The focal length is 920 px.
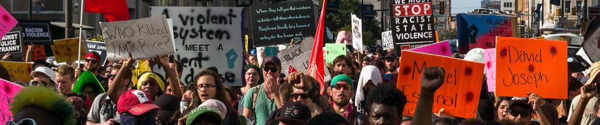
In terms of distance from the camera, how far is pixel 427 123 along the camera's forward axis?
530cm

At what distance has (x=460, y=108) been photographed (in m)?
7.22

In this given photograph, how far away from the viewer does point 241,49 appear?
1035cm

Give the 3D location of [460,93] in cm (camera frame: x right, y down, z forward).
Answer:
(127, 25, 723)

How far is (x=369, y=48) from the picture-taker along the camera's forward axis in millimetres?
68234

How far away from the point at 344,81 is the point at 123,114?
2429 millimetres

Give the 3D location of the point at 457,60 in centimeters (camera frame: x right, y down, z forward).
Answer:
(126, -1, 730)

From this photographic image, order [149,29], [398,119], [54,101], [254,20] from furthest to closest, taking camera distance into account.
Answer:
[254,20] → [149,29] → [398,119] → [54,101]

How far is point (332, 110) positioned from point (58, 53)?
972 centimetres

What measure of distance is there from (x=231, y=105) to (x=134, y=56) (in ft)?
6.37

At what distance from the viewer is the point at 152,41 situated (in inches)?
397

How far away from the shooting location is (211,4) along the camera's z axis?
4762 cm

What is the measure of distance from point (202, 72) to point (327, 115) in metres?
3.51

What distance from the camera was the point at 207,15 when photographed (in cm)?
1059

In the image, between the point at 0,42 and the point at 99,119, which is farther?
the point at 0,42

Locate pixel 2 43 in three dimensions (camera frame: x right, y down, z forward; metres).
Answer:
(-5.16, -0.34, 16.52)

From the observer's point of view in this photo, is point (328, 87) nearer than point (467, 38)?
Yes

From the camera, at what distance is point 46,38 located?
19390 millimetres

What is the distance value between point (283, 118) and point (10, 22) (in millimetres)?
8683

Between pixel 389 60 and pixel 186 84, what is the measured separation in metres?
4.27

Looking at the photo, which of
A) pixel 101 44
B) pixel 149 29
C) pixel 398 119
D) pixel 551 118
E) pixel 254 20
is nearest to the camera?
pixel 398 119

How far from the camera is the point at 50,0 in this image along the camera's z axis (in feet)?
109

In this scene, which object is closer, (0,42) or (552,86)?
(552,86)
